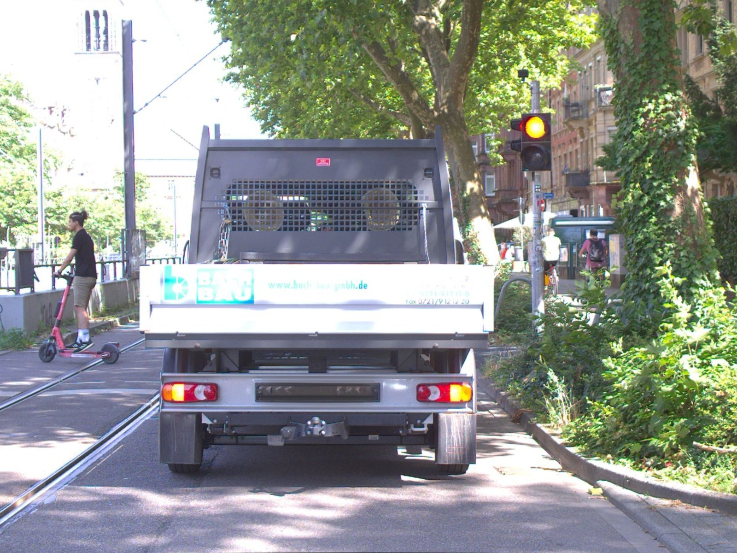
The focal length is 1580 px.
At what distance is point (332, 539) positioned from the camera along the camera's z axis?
8263mm

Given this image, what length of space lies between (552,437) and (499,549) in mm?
4443

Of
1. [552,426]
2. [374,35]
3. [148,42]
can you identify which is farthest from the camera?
[148,42]

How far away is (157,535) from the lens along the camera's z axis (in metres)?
8.41

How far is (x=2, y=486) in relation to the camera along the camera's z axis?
9913 mm

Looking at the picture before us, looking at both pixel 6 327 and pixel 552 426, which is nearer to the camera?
pixel 552 426

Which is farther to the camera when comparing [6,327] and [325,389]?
[6,327]

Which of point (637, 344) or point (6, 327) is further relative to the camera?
point (6, 327)

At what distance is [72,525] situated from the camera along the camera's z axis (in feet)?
28.1

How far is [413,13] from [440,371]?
1880 cm

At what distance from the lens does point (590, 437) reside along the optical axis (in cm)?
1104

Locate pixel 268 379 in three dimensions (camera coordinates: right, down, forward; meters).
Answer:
(-0.66, 0.68, 10.45)

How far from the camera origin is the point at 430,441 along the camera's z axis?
10.4 metres

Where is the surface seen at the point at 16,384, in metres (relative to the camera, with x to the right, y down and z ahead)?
(-3.92, 1.20, 17.51)

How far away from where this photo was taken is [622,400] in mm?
10963

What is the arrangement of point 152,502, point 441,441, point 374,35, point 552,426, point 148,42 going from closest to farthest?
point 152,502 → point 441,441 → point 552,426 → point 374,35 → point 148,42

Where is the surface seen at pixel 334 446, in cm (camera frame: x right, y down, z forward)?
(-23, 112, 1049)

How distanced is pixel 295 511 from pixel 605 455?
8.33 feet

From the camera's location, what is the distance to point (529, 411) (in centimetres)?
1362

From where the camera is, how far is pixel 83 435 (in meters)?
12.7

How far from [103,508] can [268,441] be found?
1546 mm

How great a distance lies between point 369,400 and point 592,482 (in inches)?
70.0

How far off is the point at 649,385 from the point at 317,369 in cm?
254
